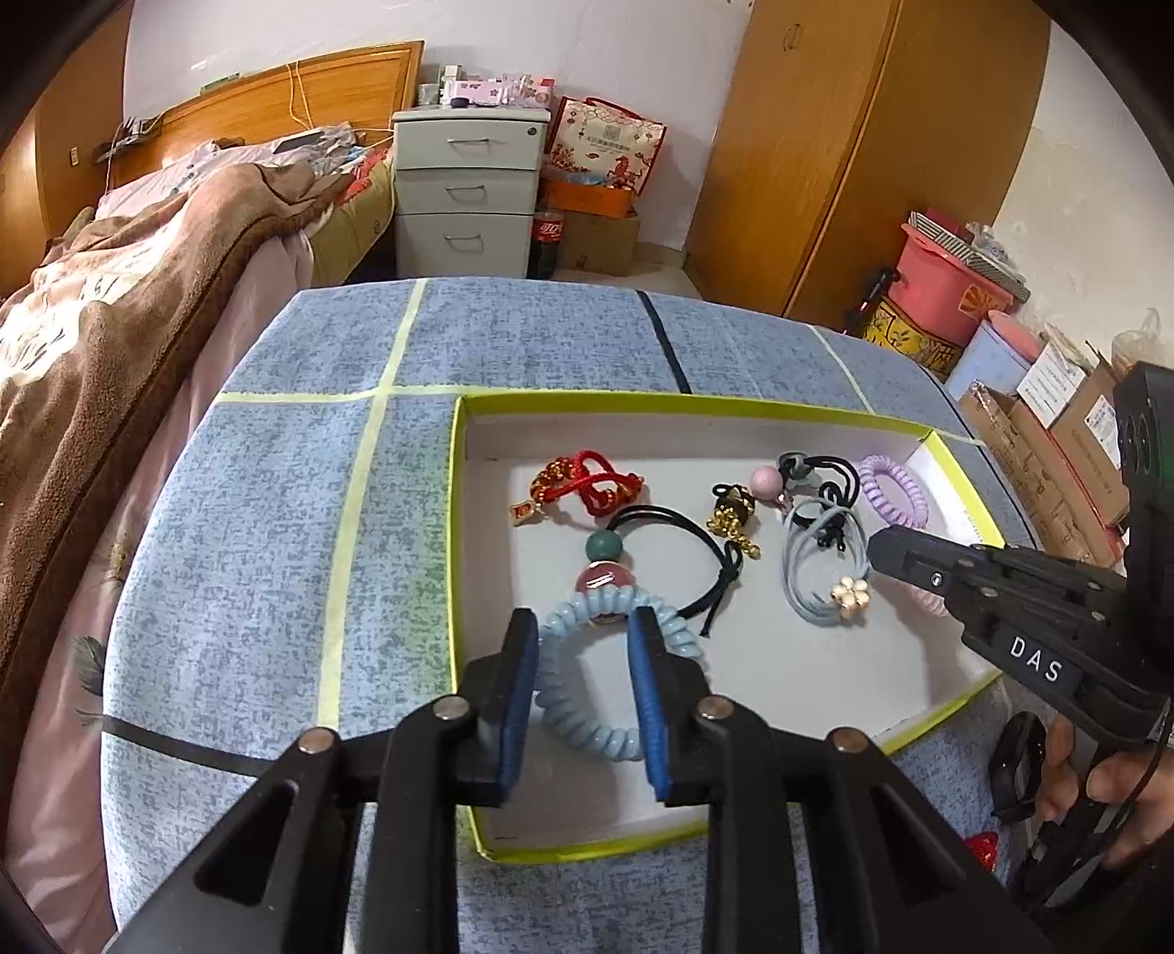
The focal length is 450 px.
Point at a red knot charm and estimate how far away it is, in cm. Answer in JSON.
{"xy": [587, 484], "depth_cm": 15.6}
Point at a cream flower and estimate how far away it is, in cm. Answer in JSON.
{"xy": [852, 597], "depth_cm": 15.2}
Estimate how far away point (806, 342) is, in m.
0.306
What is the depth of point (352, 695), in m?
0.117
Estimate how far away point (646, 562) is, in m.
0.165
